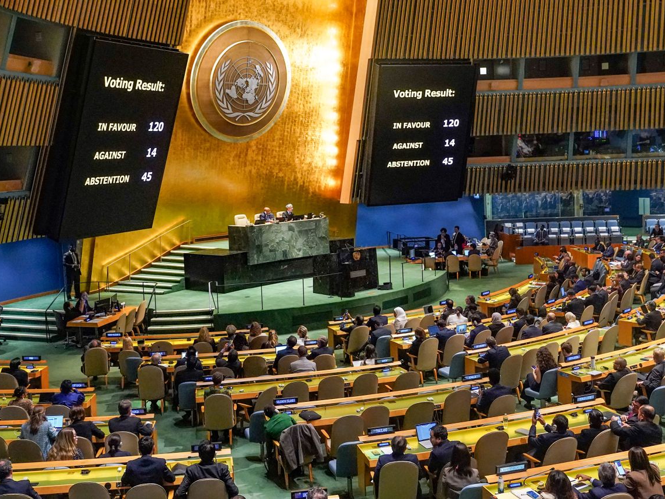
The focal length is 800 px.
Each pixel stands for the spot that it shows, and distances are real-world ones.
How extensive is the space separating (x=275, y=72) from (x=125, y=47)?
28.1 ft

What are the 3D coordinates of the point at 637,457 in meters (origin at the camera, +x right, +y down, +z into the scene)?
(2.68, 1.83, 7.09)

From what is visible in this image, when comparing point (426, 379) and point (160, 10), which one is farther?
point (160, 10)

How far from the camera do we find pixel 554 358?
40.8ft

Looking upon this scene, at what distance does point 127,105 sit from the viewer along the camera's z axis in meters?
15.6

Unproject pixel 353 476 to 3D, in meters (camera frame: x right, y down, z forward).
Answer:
(0.24, 2.60, 9.20)

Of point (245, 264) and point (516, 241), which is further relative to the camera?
point (516, 241)

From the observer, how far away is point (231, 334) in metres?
14.6

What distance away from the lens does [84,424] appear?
9156mm

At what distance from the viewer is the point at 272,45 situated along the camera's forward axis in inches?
896

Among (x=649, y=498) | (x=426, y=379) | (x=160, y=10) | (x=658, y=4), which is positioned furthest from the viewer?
(x=658, y=4)

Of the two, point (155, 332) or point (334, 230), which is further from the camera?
point (334, 230)

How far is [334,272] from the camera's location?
19206mm

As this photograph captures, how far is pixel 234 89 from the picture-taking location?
2245 cm

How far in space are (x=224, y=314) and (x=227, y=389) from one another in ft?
22.5

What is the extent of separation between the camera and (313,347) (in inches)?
544

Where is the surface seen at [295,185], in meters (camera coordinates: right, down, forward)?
(-1.16, -1.97, 24.74)

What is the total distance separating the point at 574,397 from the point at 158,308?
35.9 ft

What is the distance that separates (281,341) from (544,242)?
522 inches

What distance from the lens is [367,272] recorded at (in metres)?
19.7

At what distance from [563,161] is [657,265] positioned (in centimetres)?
656

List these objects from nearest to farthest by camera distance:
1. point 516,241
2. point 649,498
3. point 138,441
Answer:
point 649,498 < point 138,441 < point 516,241

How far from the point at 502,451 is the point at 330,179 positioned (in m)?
17.3
